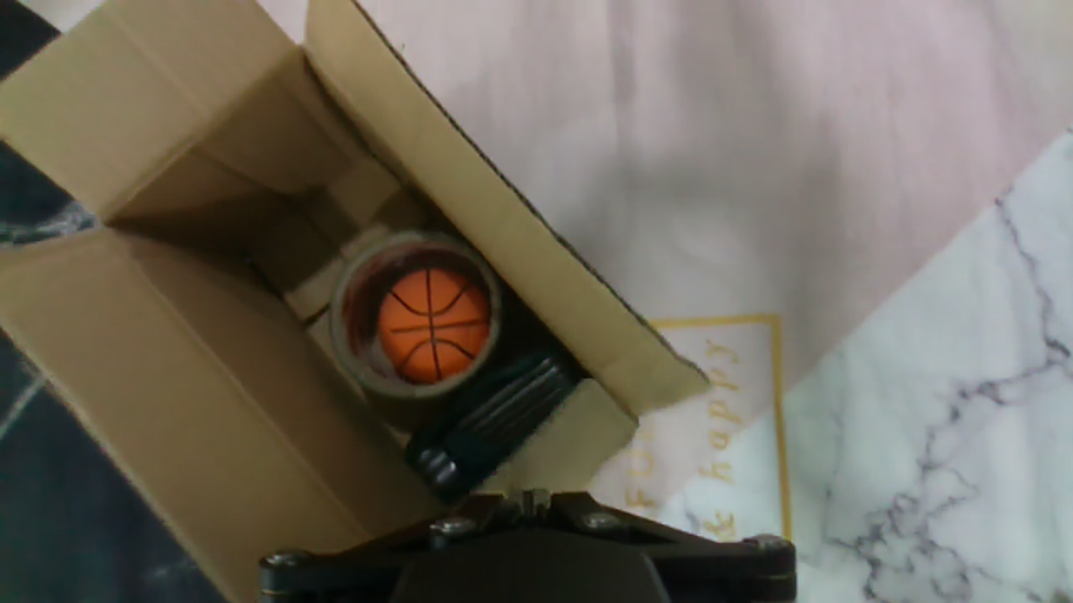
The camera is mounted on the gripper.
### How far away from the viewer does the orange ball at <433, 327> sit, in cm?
About 37.3 centimeters.

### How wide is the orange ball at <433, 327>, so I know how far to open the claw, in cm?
About 5.4 centimeters.

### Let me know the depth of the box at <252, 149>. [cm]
About 33.7 centimeters.

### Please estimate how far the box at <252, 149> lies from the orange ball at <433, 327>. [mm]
About 116 millimeters.

